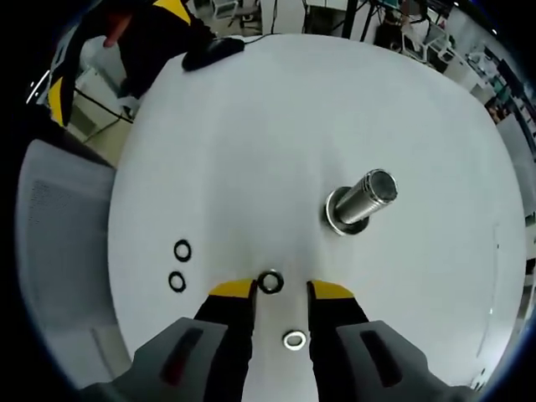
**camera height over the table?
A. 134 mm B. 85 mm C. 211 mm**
A.

